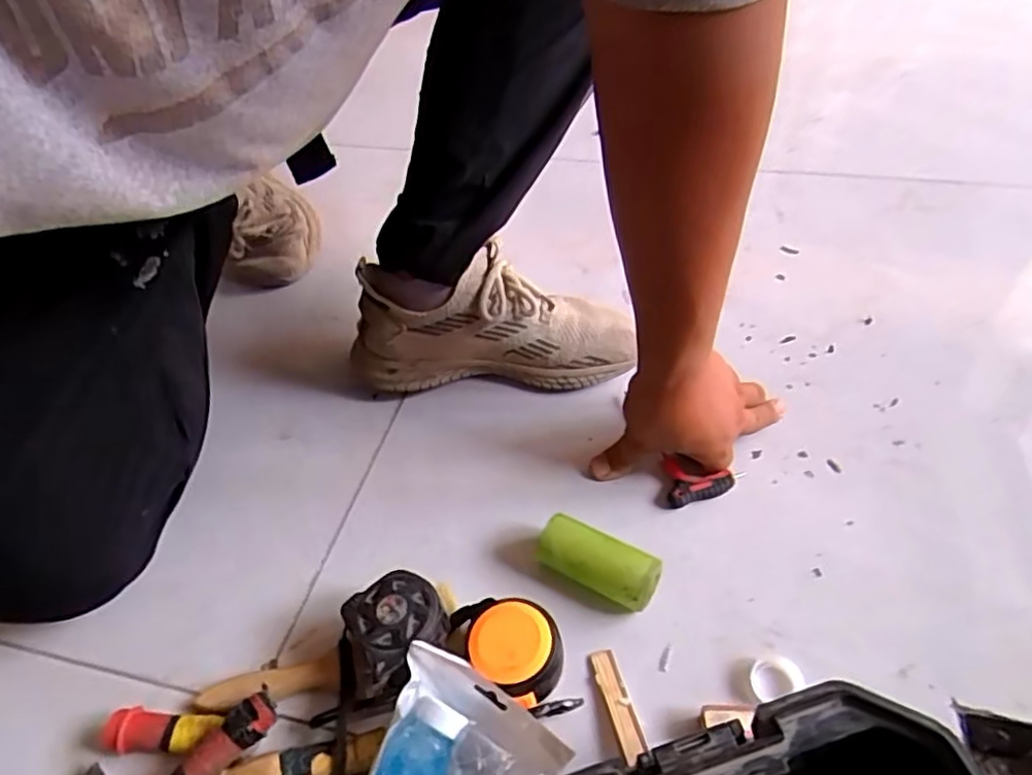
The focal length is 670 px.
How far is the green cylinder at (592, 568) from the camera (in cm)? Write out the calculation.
Endpoints: (539, 535), (656, 590)
True size ≈ 9.6 cm
Apparent size = sqrt((656 - 539)^2 + (590 - 535)^2) = 129 px
Distance = focal length * true size / apparent size = 670 * 9.6 / 129 = 49.9 cm
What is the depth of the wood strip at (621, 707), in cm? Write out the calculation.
Endpoints: (595, 651), (635, 763)
True size ≈ 7.9 cm
Apparent size = sqrt((635 - 595)^2 + (763 - 651)^2) = 119 px
Distance = focal length * true size / apparent size = 670 * 7.9 / 119 = 44.5 cm
